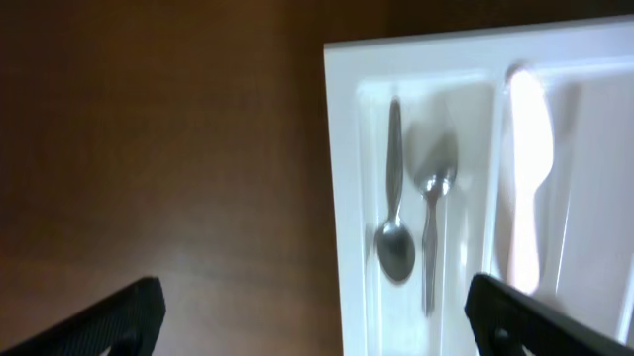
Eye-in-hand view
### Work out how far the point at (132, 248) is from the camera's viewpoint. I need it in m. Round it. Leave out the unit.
0.29

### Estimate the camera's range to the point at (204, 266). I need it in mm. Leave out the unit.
286

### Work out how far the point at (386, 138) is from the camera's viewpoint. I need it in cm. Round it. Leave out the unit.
23

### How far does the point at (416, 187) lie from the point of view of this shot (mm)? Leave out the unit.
240

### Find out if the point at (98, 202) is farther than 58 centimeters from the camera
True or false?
False

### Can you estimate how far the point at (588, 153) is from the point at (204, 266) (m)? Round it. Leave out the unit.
0.31

